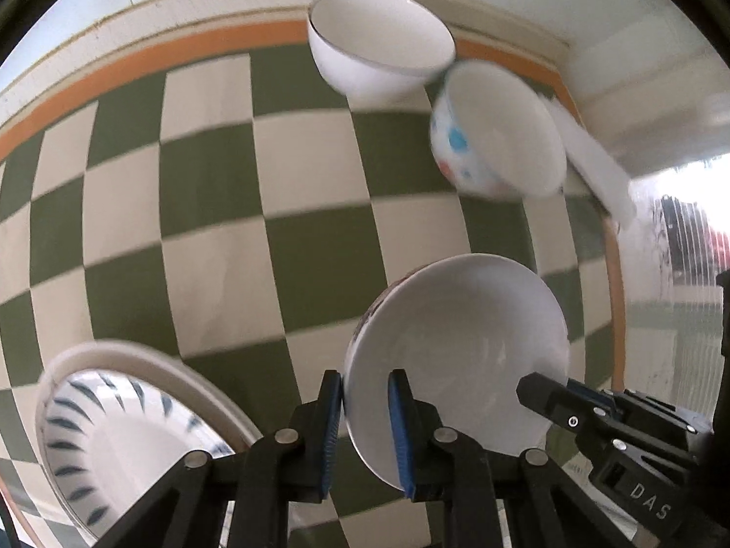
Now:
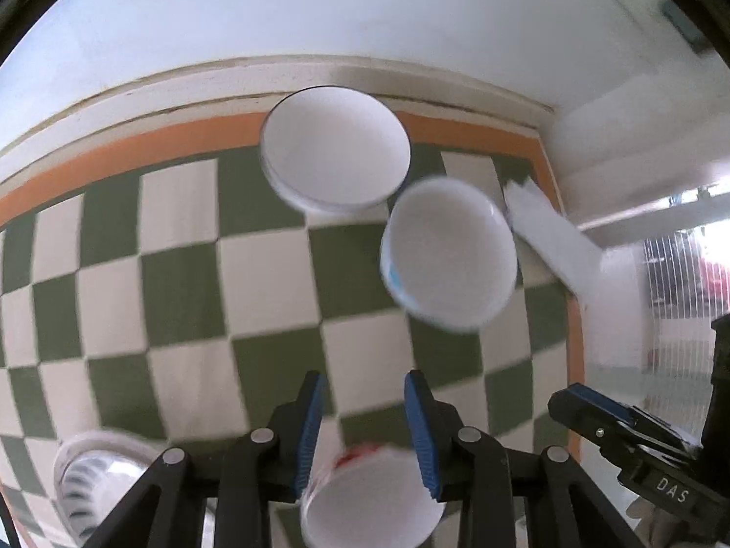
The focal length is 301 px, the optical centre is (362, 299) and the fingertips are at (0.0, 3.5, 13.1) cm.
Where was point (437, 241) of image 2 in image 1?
[488, 120]
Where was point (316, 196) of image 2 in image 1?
[371, 58]
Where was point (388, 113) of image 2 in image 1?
[428, 12]
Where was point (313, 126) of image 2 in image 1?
[356, 16]
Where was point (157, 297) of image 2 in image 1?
[178, 182]
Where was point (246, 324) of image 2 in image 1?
[285, 203]
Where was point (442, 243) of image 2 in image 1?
[493, 122]
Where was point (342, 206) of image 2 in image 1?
[397, 71]
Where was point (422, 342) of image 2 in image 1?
[476, 228]
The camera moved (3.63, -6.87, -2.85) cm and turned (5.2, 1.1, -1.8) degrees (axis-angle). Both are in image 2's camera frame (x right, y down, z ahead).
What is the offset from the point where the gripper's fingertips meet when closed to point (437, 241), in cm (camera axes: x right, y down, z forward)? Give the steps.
Match in image 1: (488, 120)
Lens distortion: too large to triangulate
Depth ≈ 22.4 cm
Right of the camera ≈ 5.8 cm
Down from the camera ≈ -4.4 cm
From the fingertips = (right, down, depth) − fingertips = (5.8, -4.4, 22.4) − (0.0, 3.5, 13.1) = (5.8, -7.9, 9.3) cm
Between the fingers? no
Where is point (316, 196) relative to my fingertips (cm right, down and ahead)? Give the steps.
Match in image 1: (371, 58)
Lens distortion: too large to triangulate
Depth ≈ 19.4 cm
Right of the camera ≈ -3.2 cm
Down from the camera ≈ -6.9 cm
From the fingertips = (right, down, depth) − fingertips = (-3.2, -6.9, 19.4) − (0.0, 3.5, 13.1) = (-3.2, -10.4, 6.3) cm
Between the fingers? no
